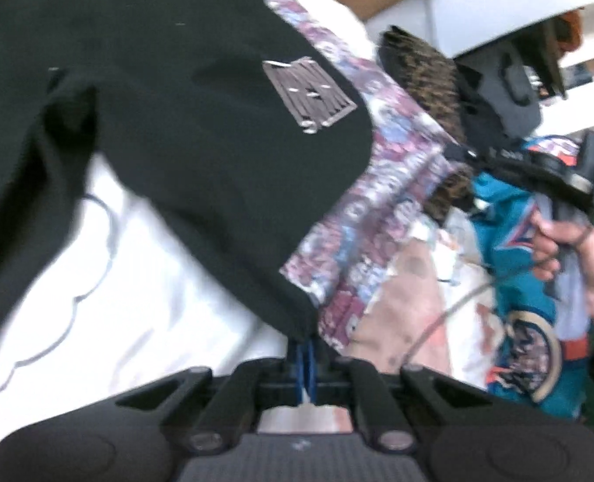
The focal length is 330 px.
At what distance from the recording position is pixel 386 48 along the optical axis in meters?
0.429

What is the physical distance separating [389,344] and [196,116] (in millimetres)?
234

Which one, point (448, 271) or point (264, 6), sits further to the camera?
point (448, 271)

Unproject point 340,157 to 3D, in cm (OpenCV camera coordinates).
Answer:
(3.3, -6.4, 24.0)

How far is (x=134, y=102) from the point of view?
14.5 cm

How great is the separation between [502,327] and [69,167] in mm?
586

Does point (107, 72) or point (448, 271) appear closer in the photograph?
point (107, 72)

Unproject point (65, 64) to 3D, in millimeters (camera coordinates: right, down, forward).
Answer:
(-128, -102, 127)

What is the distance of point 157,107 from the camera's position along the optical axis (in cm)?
15.4

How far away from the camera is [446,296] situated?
358 mm

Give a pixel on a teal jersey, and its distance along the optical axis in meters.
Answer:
(510, 222), 0.477 meters

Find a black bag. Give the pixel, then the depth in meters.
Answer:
(510,91), 0.689 meters

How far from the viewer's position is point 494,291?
0.478 metres

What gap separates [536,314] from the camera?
1.361ft

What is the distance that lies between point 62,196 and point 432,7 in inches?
22.50

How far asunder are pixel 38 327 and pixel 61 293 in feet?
0.064

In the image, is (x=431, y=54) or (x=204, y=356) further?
(x=431, y=54)

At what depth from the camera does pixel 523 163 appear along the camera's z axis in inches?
8.26

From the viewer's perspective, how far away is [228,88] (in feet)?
0.642
